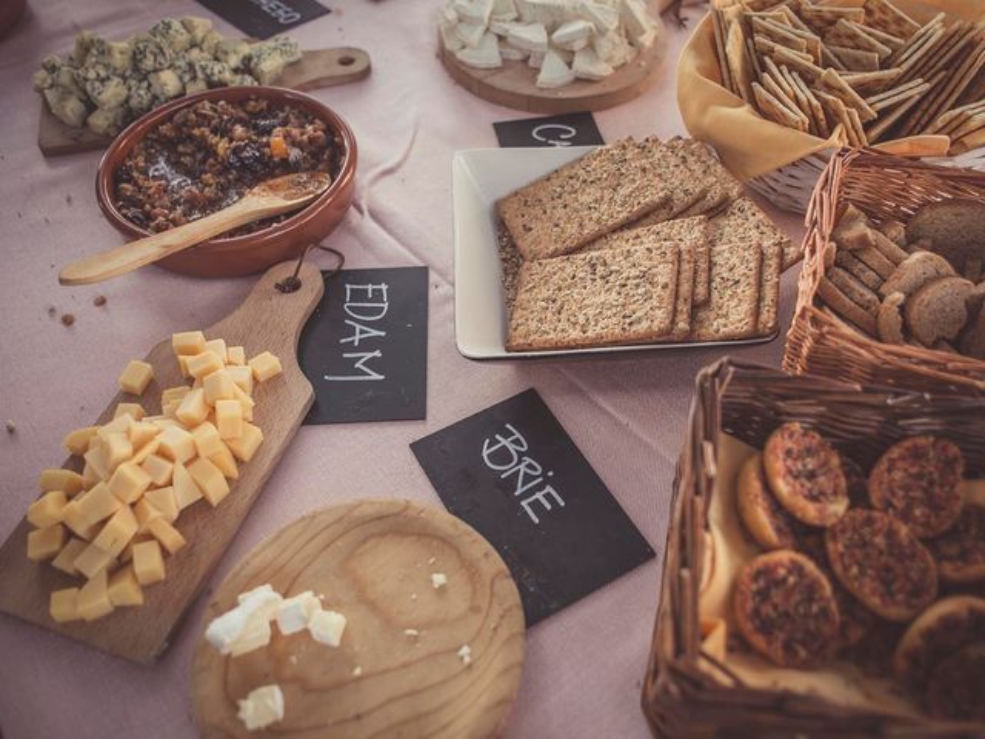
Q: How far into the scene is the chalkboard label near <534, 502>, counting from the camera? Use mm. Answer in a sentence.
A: The depth is 631 mm.
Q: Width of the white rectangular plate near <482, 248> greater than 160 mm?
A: Yes.
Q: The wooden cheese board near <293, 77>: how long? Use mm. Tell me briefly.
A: 290 mm or so.
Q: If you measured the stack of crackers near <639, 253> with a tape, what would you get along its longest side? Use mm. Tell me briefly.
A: Roughly 195 mm at its longest.
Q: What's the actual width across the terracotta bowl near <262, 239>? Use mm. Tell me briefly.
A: About 177 mm.
